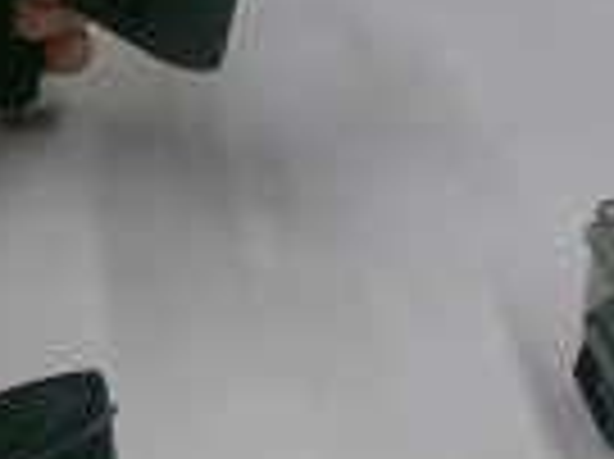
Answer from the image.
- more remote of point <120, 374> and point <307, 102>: Point <307, 102>.
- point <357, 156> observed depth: 0.347 metres.
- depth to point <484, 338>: 0.274 metres.
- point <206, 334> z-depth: 0.280 metres.
